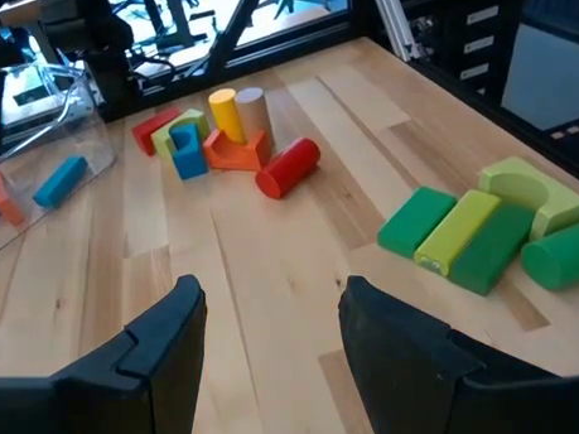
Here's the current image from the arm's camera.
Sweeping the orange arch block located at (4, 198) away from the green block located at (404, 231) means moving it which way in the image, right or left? left
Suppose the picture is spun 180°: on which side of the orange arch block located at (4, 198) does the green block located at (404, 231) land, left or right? left
